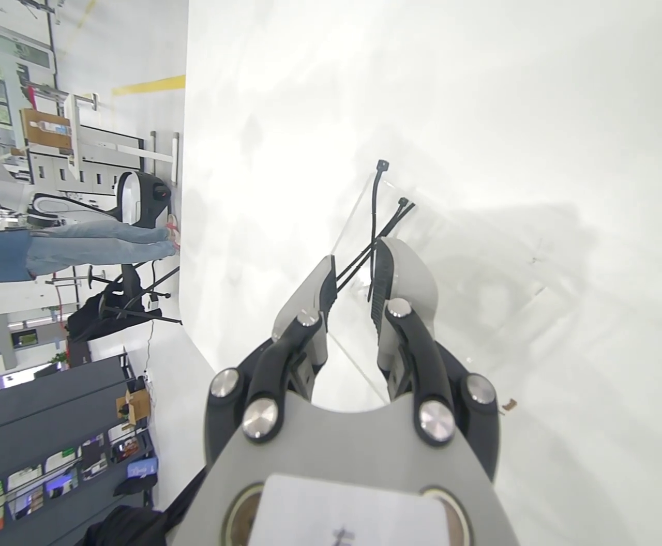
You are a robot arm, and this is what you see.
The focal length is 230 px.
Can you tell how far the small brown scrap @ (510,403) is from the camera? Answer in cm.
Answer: approximately 11.8 cm
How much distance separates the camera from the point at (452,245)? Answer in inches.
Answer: approximately 5.1 in
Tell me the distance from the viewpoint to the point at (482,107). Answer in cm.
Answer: approximately 11.9 cm
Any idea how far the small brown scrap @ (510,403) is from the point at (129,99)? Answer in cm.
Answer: approximately 428.4 cm
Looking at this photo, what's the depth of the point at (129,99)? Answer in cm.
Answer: approximately 276.4 cm
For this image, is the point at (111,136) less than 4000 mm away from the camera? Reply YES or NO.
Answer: YES
